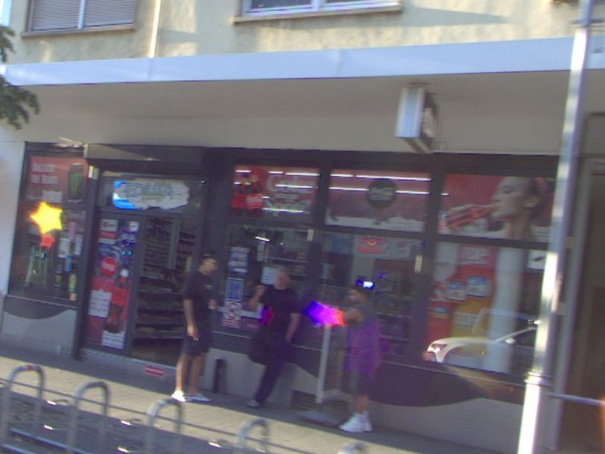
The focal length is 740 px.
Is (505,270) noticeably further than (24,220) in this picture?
No

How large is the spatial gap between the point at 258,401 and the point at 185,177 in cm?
320

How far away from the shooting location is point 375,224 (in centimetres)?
952

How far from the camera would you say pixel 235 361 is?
32.5 feet

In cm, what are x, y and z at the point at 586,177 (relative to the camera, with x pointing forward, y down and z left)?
(878, -48, -298)

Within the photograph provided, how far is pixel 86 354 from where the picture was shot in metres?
10.8

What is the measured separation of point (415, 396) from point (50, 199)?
6281mm

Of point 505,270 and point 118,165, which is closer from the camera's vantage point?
point 505,270

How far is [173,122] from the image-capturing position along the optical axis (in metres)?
10.7

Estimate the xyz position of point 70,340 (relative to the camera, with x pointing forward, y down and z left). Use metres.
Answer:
(10.92, 1.68, 3.58)

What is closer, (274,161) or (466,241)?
(466,241)

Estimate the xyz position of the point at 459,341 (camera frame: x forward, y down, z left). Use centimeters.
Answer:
(911, 130, -178)

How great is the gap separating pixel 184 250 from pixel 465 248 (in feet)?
30.8

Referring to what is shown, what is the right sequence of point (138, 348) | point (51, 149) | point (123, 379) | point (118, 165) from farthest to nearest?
point (138, 348) → point (51, 149) → point (118, 165) → point (123, 379)

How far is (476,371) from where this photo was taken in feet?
29.3

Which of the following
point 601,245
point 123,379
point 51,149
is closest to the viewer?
point 123,379

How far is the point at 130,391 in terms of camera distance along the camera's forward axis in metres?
8.99

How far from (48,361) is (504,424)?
20.3ft

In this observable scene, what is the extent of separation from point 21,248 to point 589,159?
27.0ft

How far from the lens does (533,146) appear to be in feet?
29.6

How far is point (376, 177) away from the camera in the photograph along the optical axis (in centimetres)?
958

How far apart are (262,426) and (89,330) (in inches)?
154

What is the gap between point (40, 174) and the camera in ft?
37.6
